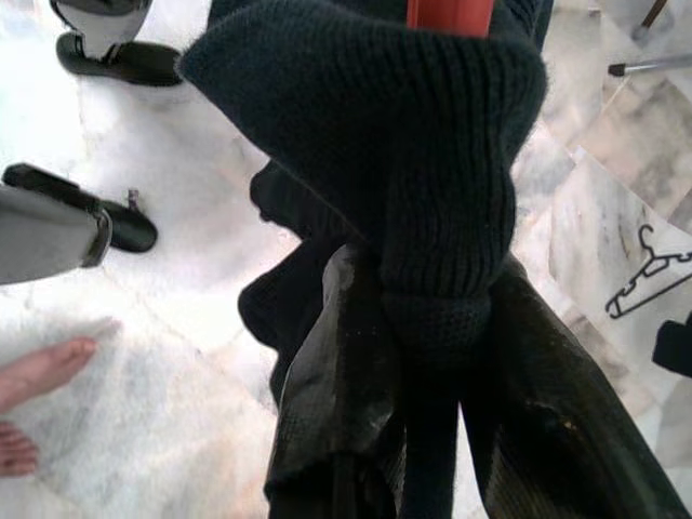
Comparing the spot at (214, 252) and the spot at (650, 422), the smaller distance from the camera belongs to the spot at (214, 252).
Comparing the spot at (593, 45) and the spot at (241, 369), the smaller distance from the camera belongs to the spot at (241, 369).
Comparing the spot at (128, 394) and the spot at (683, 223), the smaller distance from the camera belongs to the spot at (128, 394).
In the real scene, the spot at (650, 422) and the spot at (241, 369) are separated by 973 millimeters, point to point.
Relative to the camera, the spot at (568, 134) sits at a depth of 966 millimeters.
